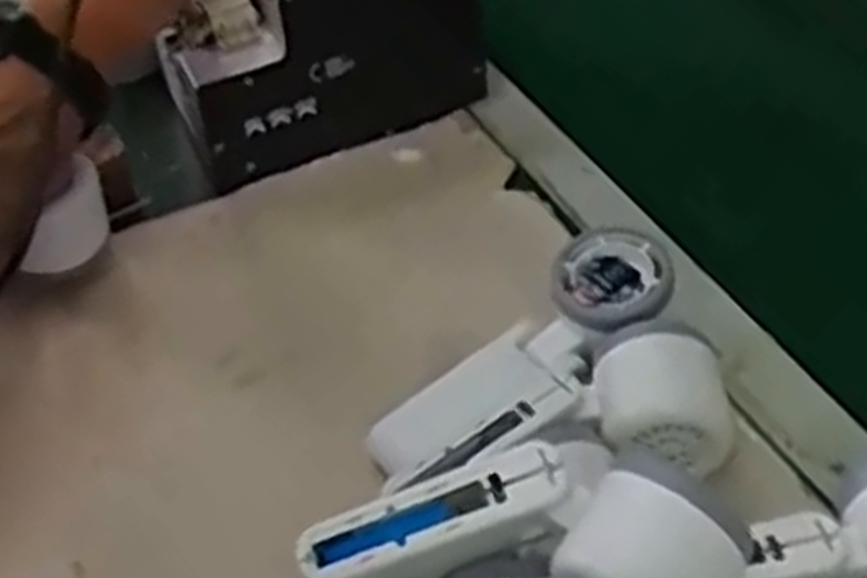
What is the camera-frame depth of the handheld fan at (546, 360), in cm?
56.2
